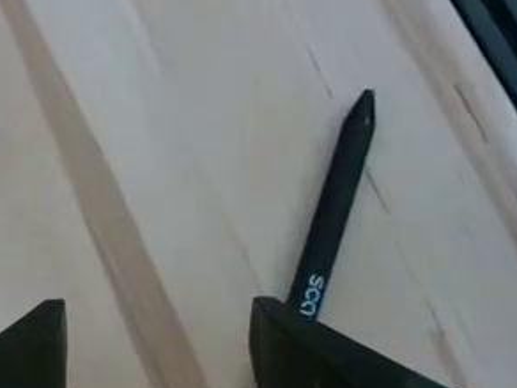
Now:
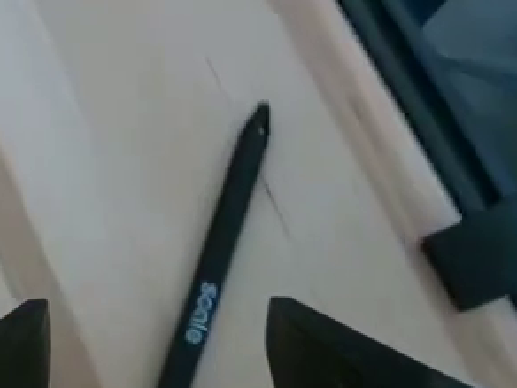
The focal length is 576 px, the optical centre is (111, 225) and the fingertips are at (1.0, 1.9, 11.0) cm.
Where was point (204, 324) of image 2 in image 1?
[312, 316]
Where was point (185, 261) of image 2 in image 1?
[288, 253]
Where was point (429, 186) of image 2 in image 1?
out of view
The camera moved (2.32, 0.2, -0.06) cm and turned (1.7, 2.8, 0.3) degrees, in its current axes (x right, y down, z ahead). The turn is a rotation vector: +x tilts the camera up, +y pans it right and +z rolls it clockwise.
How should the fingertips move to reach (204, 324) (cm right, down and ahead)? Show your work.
Match in image 1: (312, 316)
Lens distortion: small
With the camera's turn undone = (312, 316) rotated by (-1.7, -2.8, -0.3) degrees = (282, 331)
Shift in x = 282 - 204 = 78 px
Pixels from centre = 282 - 111 = 171 px
Depth = (focal length · move right - pixels from centre · move ahead) / shift = (576 · 2.32 - 171 · (-0.06)) / 78 = (1336.32 - (-10.26)) / 78 = 1346.58 / 78 = 17.3 cm
Right of the camera = (x - centre x) · depth / focal length = (204 - 111) · 17.3 / 576 = 2.8 cm
Down from the camera = (y - centre y) · depth / focal length = (324 - 225) · 17.3 / 576 = 3.0 cm
From the fingertips = (right, down, depth) - fingertips = (2.8, 3.0, 17.3) - (1.0, 1.9, 11.0) = (1.8, 1.1, 6.3) cm
Between the fingers? no
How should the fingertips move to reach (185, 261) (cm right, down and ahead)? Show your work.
Match in image 1: (288, 253)
Lens distortion: small
With the camera's turn undone = (288, 253) rotated by (-1.7, -2.8, -0.3) degrees = (258, 269)
Shift in x = 258 - 185 = 73 px
Pixels from centre = 258 - 111 = 147 px
Depth = (focal length · move right - pixels from centre · move ahead) / shift = (576 · 2.32 - 147 · (-0.06)) / 73 = (1336.32 - (-8.82)) / 73 = 1345.14 / 73 = 18.4 cm
Right of the camera = (x - centre x) · depth / focal length = (185 - 111) · 18.4 / 576 = 2.4 cm
Down from the camera = (y - centre y) · depth / focal length = (261 - 225) · 18.4 / 576 = 1.1 cm
From the fingertips = (right, down, depth) - fingertips = (2.4, 1.1, 18.4) - (1.0, 1.9, 11.0) = (1.4, -0.8, 7.4) cm
Between the fingers? no
